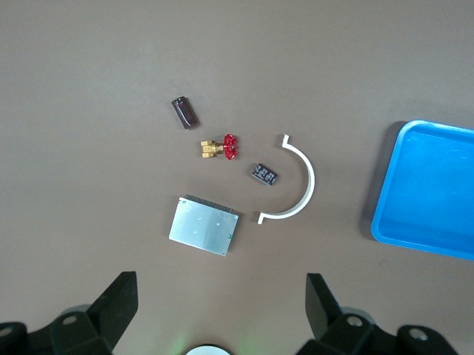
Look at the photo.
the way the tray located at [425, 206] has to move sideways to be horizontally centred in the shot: left.
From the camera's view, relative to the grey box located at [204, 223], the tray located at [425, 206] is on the right.
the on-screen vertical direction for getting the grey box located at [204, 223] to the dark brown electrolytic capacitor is up
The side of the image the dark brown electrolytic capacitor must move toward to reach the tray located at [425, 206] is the right.
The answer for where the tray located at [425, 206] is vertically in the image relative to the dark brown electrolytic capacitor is down.
